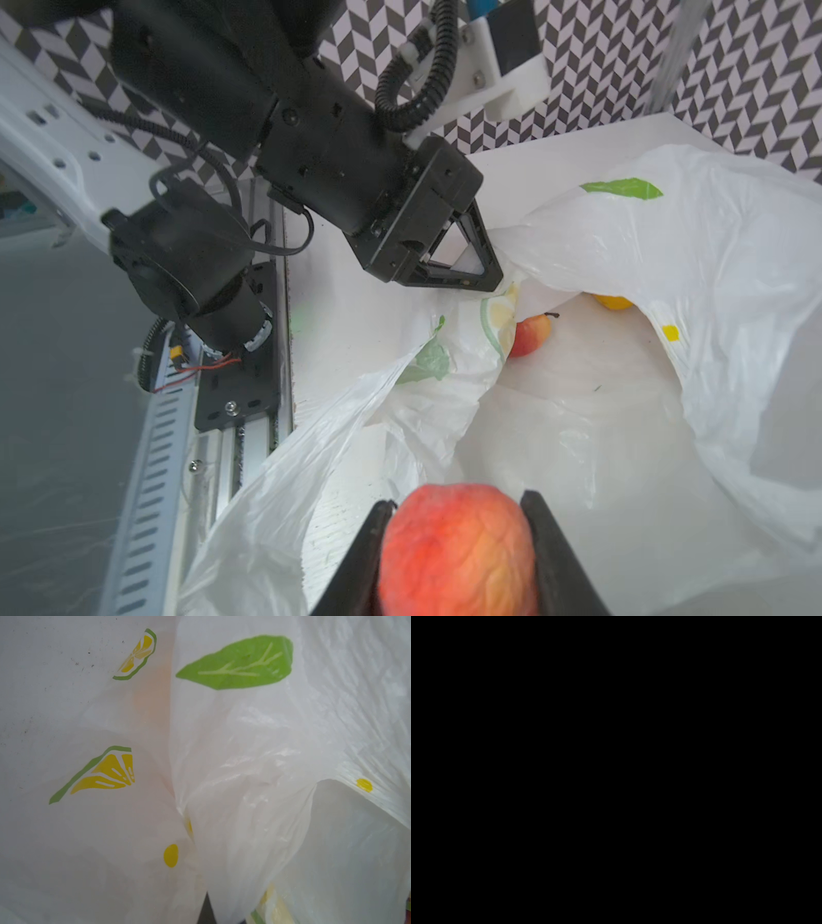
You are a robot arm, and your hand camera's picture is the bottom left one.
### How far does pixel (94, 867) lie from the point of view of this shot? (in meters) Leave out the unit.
0.162

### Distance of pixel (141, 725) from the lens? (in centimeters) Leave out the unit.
21.5

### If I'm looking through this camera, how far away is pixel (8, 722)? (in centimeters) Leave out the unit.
17.2

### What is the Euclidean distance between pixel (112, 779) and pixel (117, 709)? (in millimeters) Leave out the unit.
82

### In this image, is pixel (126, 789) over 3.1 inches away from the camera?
Yes.

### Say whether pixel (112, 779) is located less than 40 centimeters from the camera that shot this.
Yes.

